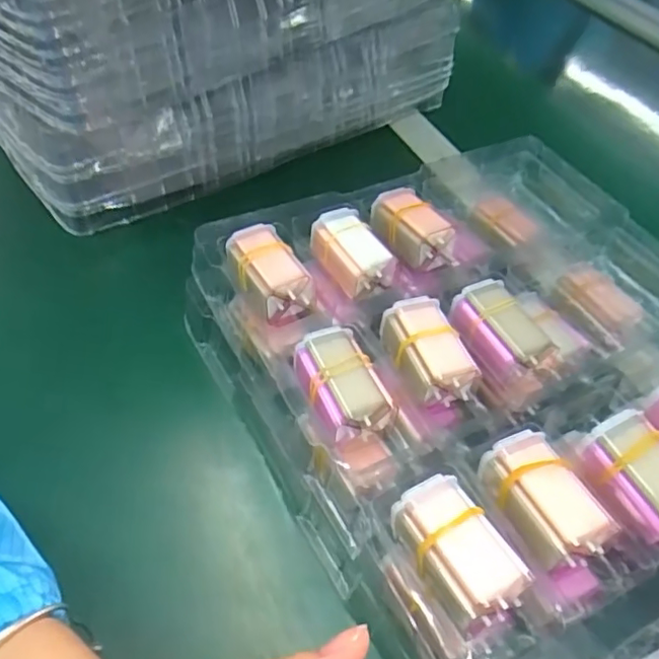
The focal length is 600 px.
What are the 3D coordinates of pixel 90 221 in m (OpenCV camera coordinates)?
(-0.186, -0.084, 0.468)

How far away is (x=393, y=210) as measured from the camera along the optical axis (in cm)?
40.8

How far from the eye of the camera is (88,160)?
0.42 metres

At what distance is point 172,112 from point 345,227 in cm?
16.4

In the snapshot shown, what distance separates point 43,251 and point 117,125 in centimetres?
24.5

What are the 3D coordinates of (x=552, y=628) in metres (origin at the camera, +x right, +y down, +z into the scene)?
(0.103, 0.138, 0.279)

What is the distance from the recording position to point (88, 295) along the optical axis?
0.63 meters

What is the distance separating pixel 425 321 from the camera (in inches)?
13.76

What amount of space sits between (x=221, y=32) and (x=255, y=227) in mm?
174

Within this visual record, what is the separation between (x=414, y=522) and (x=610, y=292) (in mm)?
249

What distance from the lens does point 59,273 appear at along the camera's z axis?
615 millimetres

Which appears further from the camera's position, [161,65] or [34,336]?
[34,336]

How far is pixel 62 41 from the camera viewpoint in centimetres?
36.3

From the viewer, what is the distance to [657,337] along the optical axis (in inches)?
14.87

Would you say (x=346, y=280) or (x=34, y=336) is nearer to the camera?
(x=346, y=280)

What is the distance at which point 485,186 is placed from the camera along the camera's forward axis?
491mm

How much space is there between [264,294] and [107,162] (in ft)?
0.59

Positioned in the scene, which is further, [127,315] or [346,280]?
[127,315]

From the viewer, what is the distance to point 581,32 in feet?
7.28

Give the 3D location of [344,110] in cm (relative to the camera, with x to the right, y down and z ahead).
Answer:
(1.4, -20.6, 56.5)

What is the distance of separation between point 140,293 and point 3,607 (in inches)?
16.13

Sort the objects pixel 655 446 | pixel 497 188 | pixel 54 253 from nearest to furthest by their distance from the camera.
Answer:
1. pixel 655 446
2. pixel 497 188
3. pixel 54 253

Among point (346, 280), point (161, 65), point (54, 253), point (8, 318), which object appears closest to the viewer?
point (346, 280)
